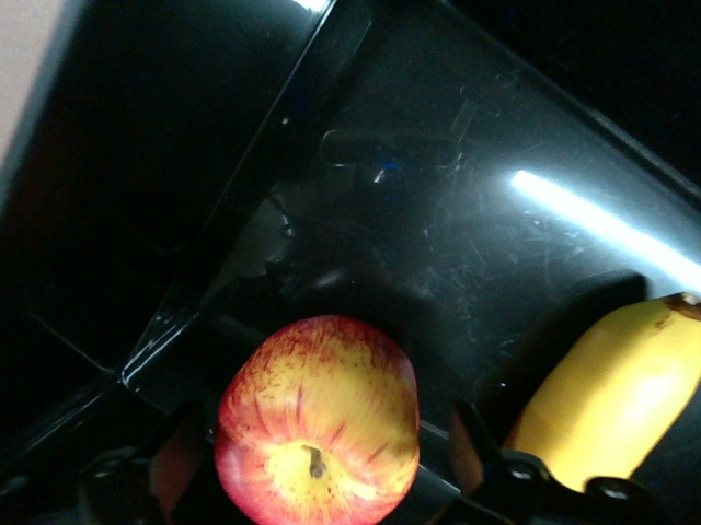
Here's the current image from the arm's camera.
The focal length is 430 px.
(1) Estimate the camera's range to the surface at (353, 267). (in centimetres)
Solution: It's 18.0 centimetres away.
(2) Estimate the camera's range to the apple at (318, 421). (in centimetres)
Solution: It's 12.2 centimetres away.
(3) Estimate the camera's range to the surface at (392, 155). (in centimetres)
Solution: It's 16.6 centimetres away.
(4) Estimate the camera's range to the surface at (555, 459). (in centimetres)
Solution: It's 15.2 centimetres away.
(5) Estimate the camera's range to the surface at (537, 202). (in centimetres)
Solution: It's 16.5 centimetres away.
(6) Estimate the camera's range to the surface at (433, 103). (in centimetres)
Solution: It's 15.9 centimetres away.
